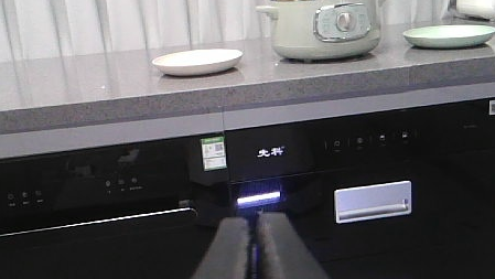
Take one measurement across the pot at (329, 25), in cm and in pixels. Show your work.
True size ≈ 22.4 cm
Edges: (272, 31), (379, 21)
Apparent size = sqrt((379 - 272)^2 + (31 - 21)^2) = 107 px
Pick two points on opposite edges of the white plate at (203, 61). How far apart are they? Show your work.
True size ≈ 17.5 cm
Edges: (156, 66), (240, 58)
Apparent size = sqrt((240 - 156)^2 + (66 - 58)^2) = 84 px
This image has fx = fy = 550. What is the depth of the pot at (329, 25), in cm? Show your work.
Distance = focal length * true size / apparent size = 550 * 22.4 / 107 = 115.1 cm
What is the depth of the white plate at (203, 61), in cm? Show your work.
Distance = focal length * true size / apparent size = 550 * 17.5 / 84 = 114.6 cm
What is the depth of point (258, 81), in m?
1.037
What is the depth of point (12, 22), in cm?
155.6
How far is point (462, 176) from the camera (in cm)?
114.3
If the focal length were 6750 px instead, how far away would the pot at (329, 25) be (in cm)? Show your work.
Distance = focal length * true size / apparent size = 6750 * 22.4 / 107 = 1413.1 cm
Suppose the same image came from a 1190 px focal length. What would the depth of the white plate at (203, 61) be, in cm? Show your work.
Distance = focal length * true size / apparent size = 1190 * 17.5 / 84 = 247.9 cm
